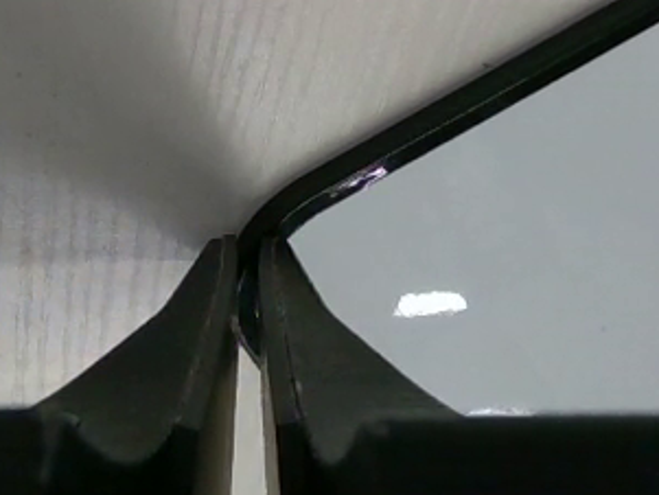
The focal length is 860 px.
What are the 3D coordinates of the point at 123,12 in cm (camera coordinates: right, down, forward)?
(-2.9, -3.3, 11.6)

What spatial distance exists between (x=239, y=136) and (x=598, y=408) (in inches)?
5.37

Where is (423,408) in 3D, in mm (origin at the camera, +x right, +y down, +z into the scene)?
(8, 14, 80)

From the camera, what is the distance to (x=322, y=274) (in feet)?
0.535

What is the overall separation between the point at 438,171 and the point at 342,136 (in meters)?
0.022

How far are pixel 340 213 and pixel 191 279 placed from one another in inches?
1.63

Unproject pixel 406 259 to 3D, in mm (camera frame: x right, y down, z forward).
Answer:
(14, 2, 169)

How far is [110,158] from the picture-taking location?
0.429ft

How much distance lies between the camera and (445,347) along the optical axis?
0.191m

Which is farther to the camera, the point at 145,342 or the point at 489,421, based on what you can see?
the point at 145,342

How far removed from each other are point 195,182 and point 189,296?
1.22 inches

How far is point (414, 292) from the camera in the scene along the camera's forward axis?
0.176 meters

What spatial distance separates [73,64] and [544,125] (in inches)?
3.37

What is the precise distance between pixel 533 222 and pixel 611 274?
0.031 metres

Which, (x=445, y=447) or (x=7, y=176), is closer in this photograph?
(x=445, y=447)

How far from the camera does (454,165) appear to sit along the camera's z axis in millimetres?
157

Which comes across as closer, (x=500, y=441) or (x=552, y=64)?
(x=500, y=441)

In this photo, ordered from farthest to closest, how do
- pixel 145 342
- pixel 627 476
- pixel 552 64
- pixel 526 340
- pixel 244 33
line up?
pixel 526 340
pixel 552 64
pixel 244 33
pixel 145 342
pixel 627 476

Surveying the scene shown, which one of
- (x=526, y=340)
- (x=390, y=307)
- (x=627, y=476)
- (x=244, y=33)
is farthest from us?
(x=526, y=340)

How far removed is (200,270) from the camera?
0.125 meters

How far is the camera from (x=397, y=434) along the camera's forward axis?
0.035m

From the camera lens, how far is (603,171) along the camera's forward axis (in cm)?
17.3

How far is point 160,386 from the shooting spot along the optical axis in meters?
0.084
